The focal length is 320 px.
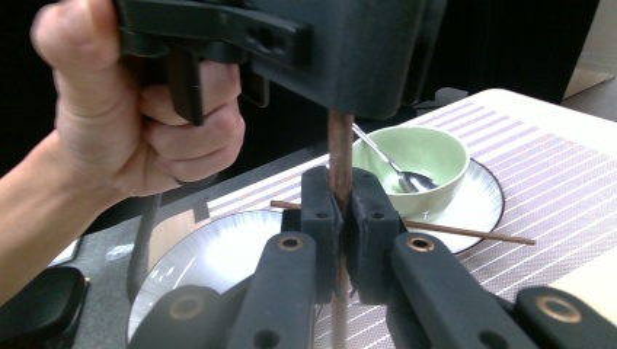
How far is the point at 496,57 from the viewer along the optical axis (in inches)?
53.63

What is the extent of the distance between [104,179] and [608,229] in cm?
40.3

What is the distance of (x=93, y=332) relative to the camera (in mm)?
1107

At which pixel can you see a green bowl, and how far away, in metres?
(415,156), 0.359 metres

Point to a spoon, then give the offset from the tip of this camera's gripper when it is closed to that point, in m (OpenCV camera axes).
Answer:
[396,170], offset (0.090, -0.009, 0.238)

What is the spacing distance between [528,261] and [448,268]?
27.6cm

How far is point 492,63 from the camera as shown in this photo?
1394mm

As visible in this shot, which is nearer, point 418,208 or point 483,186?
point 418,208

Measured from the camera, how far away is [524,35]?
1.212 metres

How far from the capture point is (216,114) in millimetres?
143

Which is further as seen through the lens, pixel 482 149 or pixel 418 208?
pixel 482 149

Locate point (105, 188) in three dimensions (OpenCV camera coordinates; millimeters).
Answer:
(-116, 9, 181)

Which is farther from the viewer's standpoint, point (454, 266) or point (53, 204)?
point (53, 204)

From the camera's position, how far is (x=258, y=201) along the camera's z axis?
0.429m

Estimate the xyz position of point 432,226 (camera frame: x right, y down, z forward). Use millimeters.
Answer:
(112, 47, 281)

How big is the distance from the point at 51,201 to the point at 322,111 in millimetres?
1308

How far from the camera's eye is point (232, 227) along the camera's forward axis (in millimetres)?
350

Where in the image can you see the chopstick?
(339, 143)

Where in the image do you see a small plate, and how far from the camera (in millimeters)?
(480, 192), 326 millimeters

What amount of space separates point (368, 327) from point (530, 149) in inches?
12.23

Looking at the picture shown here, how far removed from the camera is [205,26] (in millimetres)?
77
